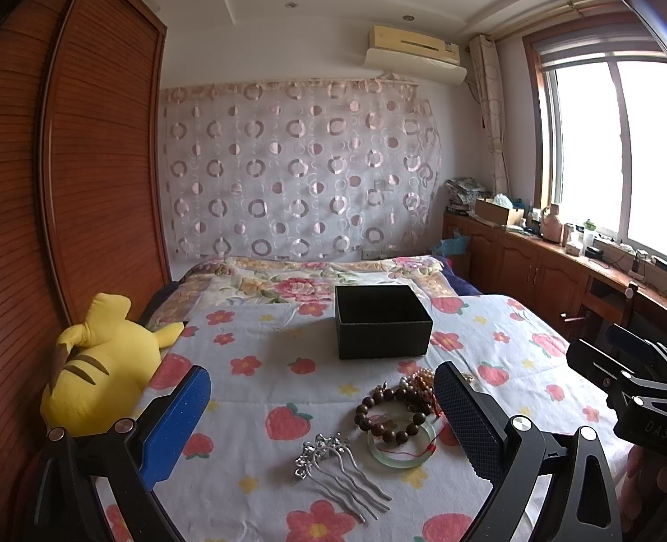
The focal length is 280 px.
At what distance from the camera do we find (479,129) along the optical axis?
209.6cm

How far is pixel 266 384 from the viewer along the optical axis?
0.315m

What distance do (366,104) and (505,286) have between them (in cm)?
170.3

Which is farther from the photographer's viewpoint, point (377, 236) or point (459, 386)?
point (377, 236)

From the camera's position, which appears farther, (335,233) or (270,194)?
(335,233)

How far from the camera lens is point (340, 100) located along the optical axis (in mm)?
1904

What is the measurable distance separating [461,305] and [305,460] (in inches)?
16.94

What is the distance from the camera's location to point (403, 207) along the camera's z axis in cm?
223.8

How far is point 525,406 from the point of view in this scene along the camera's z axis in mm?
255

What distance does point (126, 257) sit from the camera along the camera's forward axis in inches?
34.14

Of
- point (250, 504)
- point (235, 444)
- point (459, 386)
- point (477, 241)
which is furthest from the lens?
point (477, 241)

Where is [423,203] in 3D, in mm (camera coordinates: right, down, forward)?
(772, -579, 2243)

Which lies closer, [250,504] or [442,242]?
[250,504]

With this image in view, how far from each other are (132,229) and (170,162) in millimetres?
1265

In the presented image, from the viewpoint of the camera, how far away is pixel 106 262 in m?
0.727

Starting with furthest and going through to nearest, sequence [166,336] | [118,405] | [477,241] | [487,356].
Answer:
1. [477,241]
2. [166,336]
3. [118,405]
4. [487,356]

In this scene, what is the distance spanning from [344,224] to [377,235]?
29.4 cm

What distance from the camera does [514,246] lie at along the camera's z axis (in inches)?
58.90

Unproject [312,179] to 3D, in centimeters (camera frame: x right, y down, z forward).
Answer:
(-16.3, -71.4, 209.0)

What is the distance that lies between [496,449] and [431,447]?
21.3cm

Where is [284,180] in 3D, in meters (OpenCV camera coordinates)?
(-0.374, -0.704, 2.058)

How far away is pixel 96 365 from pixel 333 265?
1285 millimetres

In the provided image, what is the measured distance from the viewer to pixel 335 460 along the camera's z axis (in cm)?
21.7
